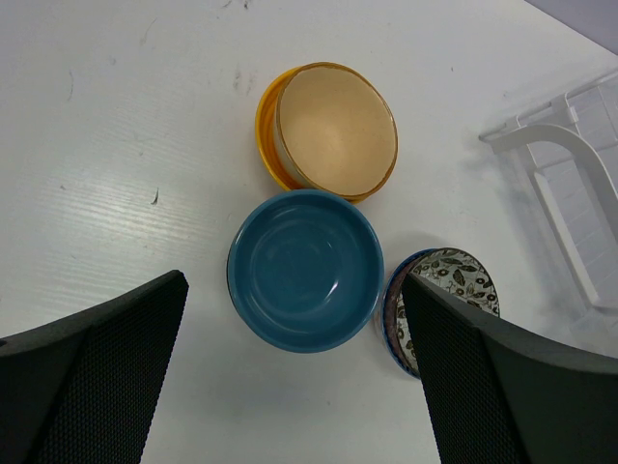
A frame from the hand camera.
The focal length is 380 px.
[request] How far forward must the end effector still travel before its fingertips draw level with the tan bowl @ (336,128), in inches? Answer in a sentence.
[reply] Moving straight along its axis, the tool tip reaches the level of the tan bowl @ (336,128) after 8.7 in.
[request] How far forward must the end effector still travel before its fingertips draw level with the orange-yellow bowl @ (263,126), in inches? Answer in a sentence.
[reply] Moving straight along its axis, the tool tip reaches the level of the orange-yellow bowl @ (263,126) after 7.0 in.
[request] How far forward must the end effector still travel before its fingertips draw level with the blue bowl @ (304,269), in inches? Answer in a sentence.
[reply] Moving straight along its axis, the tool tip reaches the level of the blue bowl @ (304,269) after 3.7 in.
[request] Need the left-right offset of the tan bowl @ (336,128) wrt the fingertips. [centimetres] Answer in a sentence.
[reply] To be in line with the tan bowl @ (336,128), the fingertips should slide 3.0 cm right.
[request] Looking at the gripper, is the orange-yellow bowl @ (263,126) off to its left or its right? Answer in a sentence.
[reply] To grasp the orange-yellow bowl @ (263,126), the jaws have to slide left.
